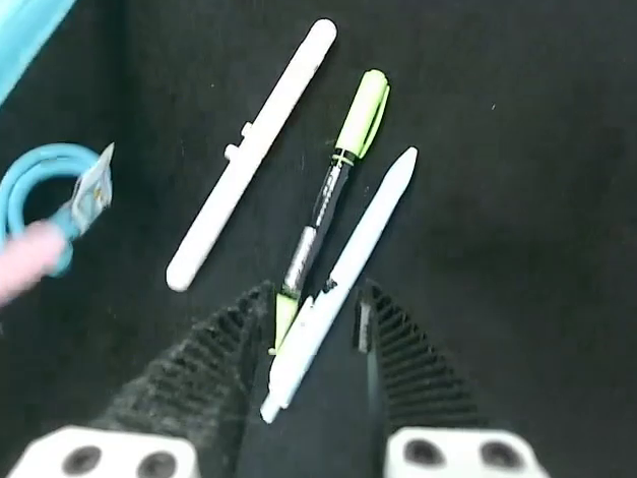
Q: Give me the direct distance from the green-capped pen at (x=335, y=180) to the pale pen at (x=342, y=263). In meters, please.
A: 0.040
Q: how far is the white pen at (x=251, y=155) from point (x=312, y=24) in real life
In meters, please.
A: 0.071
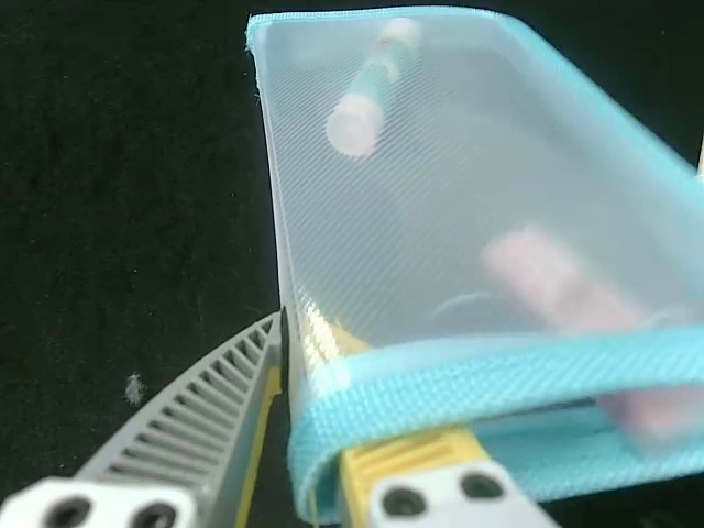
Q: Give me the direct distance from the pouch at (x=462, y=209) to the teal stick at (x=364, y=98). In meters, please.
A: 0.069
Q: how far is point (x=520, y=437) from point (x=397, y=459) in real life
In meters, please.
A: 0.049
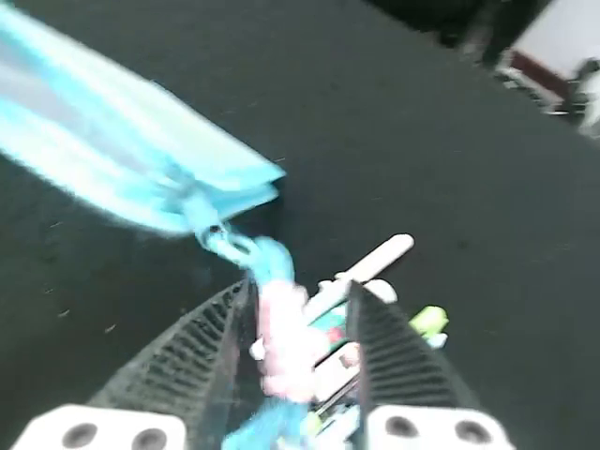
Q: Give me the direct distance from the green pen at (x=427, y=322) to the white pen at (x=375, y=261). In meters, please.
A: 0.054
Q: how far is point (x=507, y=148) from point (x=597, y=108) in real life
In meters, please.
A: 1.078
